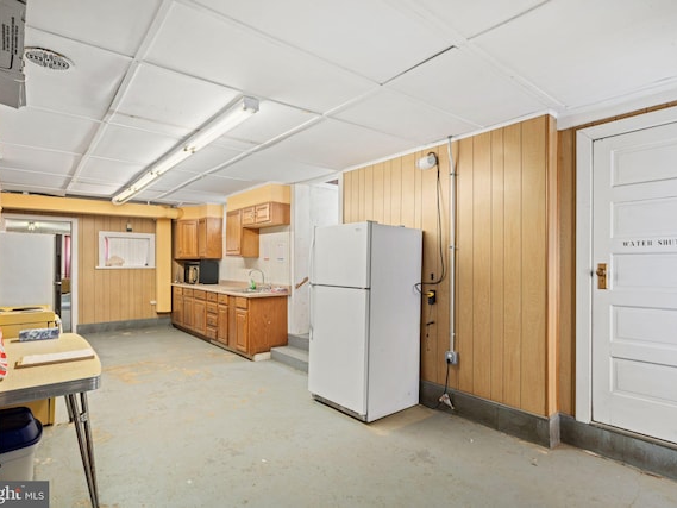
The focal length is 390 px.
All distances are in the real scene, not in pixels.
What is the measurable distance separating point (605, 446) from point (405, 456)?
55.2 inches

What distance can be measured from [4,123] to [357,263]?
3.08 m

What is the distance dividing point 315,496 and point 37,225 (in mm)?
7007

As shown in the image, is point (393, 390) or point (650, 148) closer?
point (650, 148)

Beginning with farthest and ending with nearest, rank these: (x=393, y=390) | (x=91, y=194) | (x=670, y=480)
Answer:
(x=91, y=194)
(x=393, y=390)
(x=670, y=480)

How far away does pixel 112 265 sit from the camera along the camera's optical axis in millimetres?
7398

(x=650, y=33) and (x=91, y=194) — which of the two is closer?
(x=650, y=33)

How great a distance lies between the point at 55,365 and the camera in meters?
2.10

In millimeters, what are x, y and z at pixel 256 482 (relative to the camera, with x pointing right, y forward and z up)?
(-498, 2374, -1388)

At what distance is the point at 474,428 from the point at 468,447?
1.18 ft

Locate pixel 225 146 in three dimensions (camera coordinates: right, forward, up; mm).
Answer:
(-1106, 3837, 1050)

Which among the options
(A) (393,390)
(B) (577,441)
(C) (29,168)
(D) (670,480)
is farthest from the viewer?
(C) (29,168)

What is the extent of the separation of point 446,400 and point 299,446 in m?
1.37

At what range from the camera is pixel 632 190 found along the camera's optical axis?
2610 mm

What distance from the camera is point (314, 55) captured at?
2119 mm

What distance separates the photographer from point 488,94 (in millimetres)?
2567

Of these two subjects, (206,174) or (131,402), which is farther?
(206,174)

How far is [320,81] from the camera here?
2.43 m

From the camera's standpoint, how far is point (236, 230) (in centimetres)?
643

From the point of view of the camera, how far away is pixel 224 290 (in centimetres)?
592

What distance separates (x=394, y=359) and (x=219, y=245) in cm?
495

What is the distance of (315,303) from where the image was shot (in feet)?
12.2

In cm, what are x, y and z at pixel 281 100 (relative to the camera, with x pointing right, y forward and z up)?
(-40, 272, 107)
